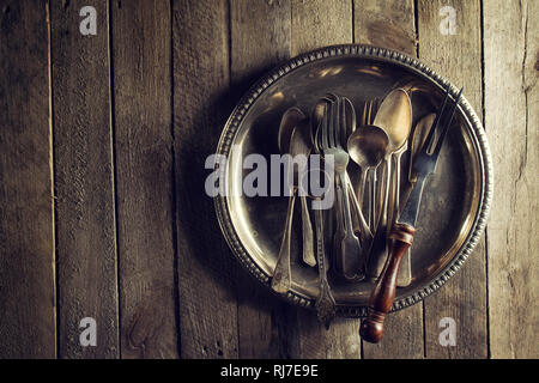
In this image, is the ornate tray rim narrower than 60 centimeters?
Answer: Yes
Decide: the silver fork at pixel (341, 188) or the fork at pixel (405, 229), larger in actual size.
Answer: fork
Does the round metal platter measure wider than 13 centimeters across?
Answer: Yes
